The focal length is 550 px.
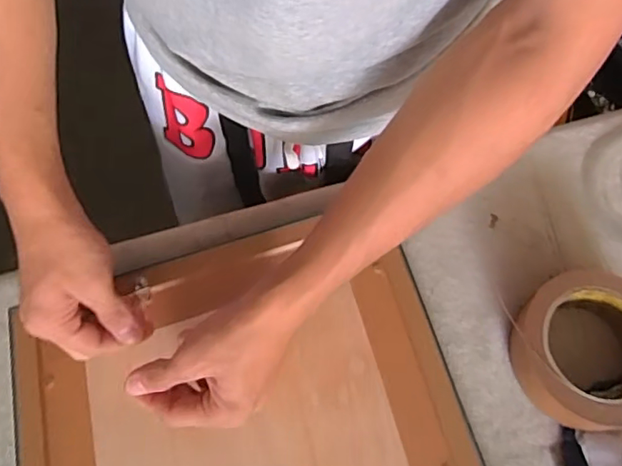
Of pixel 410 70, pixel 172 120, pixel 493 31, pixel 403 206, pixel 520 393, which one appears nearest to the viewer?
pixel 493 31

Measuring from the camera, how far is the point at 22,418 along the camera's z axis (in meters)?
0.440

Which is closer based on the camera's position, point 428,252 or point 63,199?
point 63,199

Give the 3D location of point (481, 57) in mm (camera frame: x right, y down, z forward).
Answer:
(92, -94, 278)

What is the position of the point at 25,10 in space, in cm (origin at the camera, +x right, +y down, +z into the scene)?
(-17.8, -14.1, 34.6)

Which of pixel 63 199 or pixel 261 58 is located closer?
pixel 261 58

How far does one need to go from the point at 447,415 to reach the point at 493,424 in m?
0.043

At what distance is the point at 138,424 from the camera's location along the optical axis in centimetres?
43.9

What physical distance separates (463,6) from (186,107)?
0.813 feet

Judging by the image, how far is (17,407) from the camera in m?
0.443

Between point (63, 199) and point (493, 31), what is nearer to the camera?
point (493, 31)

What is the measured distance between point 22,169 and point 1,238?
154.6cm

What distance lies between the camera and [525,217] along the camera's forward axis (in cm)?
48.3

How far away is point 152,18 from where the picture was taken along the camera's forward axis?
0.393 m

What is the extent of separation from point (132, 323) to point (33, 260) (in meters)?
0.079

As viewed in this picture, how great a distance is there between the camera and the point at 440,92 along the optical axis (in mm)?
294

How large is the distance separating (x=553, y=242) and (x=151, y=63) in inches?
15.05

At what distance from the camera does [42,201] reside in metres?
0.369

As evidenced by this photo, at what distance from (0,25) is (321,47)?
7.74 inches

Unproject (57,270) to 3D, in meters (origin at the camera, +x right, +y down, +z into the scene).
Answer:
(-0.161, 0.021, 0.376)

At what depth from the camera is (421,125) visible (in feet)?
0.986

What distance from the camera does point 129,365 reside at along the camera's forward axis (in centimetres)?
45.1

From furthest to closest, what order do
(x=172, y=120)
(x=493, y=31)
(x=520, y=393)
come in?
(x=172, y=120) → (x=520, y=393) → (x=493, y=31)
